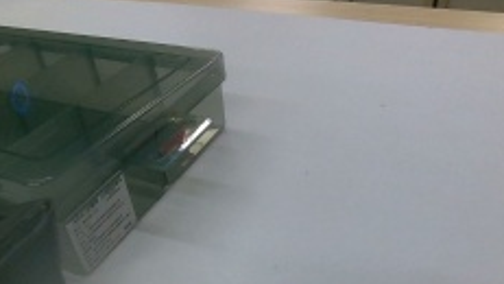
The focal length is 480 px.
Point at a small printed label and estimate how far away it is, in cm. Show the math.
Pixel: (103, 221)
Endpoints: (76, 248), (127, 197)
Size in pixels = √((127 - 76)² + (248 - 197)²) = 72 px
Real size ≈ 3.1 cm
Distance from the camera = focal length × real size / size in pixels = 480 × 3.1 / 72 = 20.7 cm
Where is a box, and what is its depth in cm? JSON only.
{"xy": [18, 114], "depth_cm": 24.2}
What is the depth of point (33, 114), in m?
0.241
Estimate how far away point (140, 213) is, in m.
0.222
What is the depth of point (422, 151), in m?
0.245
